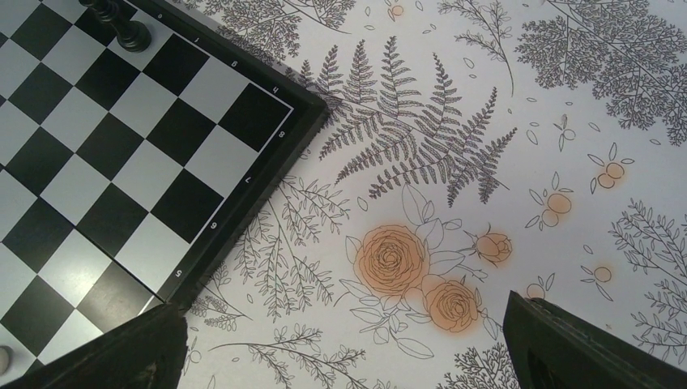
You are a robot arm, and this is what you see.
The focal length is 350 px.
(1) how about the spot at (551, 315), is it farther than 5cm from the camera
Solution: yes
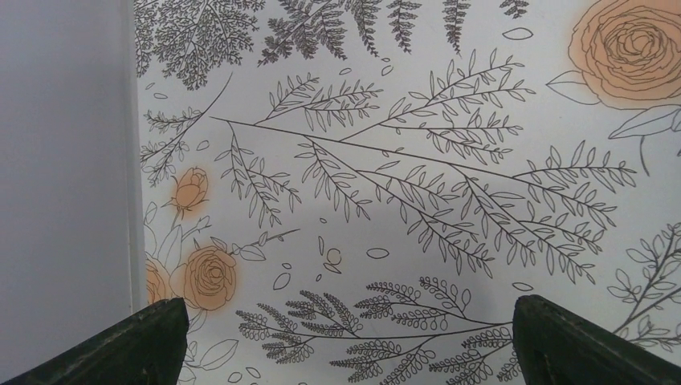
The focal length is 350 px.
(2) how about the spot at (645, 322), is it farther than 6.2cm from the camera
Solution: yes
